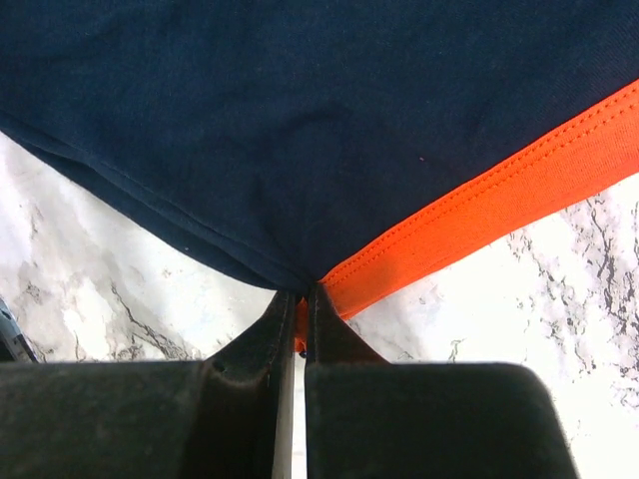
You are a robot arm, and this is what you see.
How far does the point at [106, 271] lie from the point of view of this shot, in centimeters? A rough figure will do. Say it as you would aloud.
Seventeen centimetres.
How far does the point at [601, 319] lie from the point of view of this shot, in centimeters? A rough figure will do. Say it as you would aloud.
Fourteen centimetres.
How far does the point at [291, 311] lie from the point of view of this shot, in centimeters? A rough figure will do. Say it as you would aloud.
Eleven centimetres.
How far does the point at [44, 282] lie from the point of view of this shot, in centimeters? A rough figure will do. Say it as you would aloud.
Seventeen centimetres.
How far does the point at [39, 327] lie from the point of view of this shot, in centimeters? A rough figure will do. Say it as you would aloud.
Eighteen centimetres.
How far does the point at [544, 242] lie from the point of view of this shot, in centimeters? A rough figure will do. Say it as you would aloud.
Thirteen centimetres.
